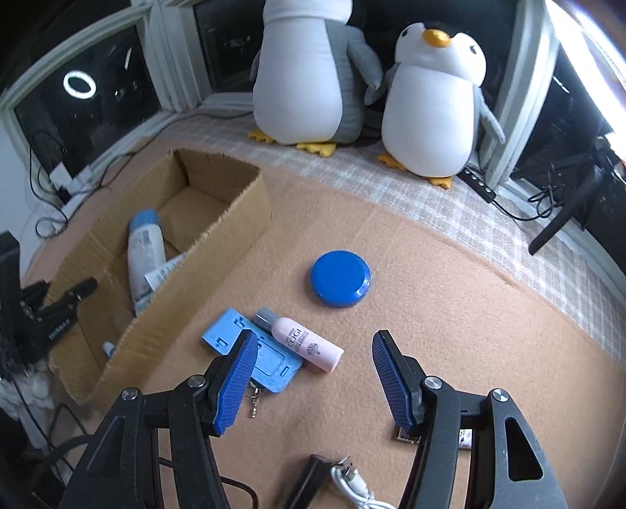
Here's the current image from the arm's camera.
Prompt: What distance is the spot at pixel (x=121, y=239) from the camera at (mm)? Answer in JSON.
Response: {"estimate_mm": 232}

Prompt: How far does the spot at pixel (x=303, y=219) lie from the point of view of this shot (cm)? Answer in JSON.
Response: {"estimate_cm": 24.9}

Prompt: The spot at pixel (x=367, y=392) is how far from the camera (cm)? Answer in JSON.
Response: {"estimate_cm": 16.4}

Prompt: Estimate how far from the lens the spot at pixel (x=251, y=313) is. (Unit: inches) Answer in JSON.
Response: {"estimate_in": 7.9}

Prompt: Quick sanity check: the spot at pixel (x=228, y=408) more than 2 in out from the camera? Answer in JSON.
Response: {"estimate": true}

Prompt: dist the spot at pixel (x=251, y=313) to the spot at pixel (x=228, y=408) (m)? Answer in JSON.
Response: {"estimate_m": 0.133}

